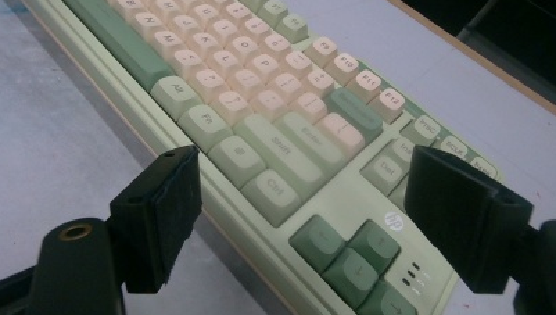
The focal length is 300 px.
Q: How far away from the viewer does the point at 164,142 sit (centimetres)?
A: ~14.1 centimetres
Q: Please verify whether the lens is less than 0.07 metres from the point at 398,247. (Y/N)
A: N
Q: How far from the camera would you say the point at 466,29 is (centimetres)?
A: ~139.3 centimetres
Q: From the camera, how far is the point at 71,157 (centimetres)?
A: ~14.3 centimetres
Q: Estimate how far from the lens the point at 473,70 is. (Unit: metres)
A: ~0.346 metres
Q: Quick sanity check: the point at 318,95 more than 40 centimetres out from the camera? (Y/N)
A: N
